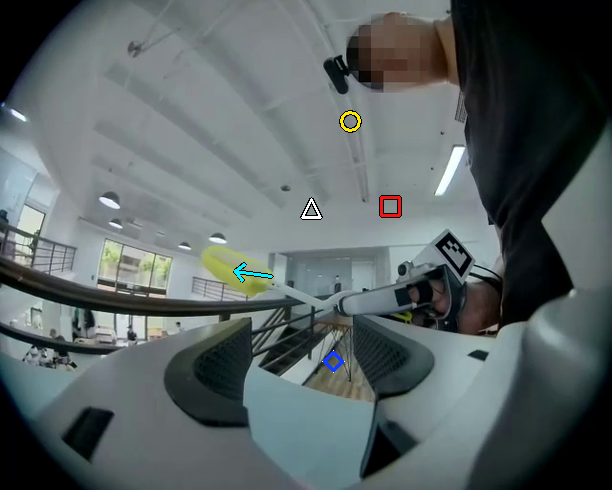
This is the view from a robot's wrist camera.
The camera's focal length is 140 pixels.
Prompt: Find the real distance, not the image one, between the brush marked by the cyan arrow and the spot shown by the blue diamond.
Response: 2.54 meters

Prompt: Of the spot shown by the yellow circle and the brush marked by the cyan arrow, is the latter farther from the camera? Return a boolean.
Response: false

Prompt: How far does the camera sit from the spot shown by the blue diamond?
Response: 1.89 meters

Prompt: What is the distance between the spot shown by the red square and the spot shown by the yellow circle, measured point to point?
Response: 2.37 meters

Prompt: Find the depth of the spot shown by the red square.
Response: 3.30 meters

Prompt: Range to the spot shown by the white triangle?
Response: 4.27 meters

